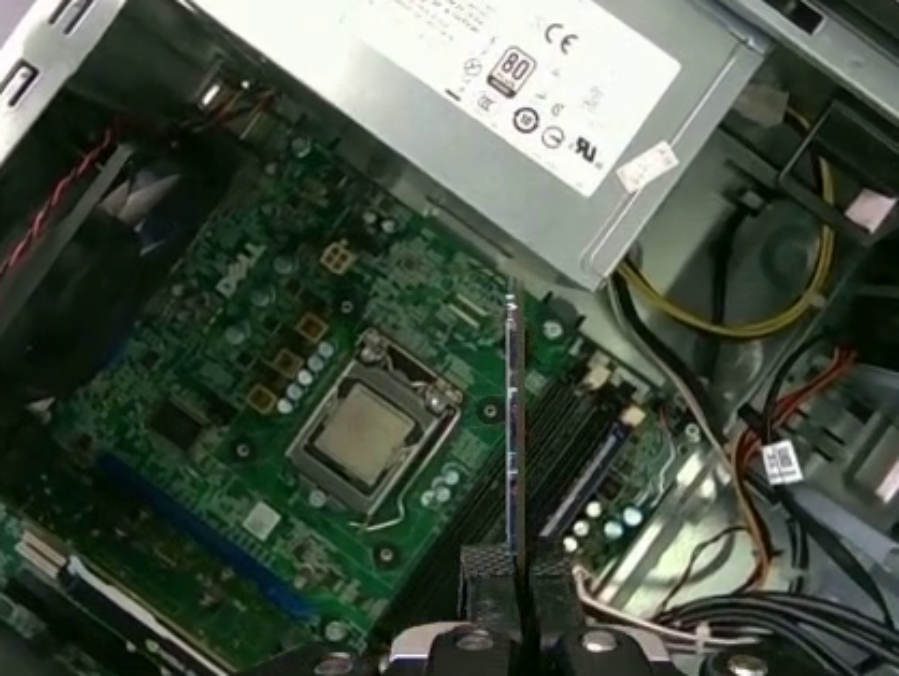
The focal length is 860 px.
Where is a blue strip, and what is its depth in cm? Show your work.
Location: (282, 595)
Edges: (100, 455), (311, 617)
Apparent size = √((311 - 100)² + (617 - 455)²) = 266 px
Real size ≈ 11.2 cm
Distance from the camera = focal length · real size / apparent size = 860 · 11.2 / 266 = 36.2 cm
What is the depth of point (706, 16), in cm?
22.0
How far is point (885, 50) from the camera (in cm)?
21.0
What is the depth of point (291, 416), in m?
0.359
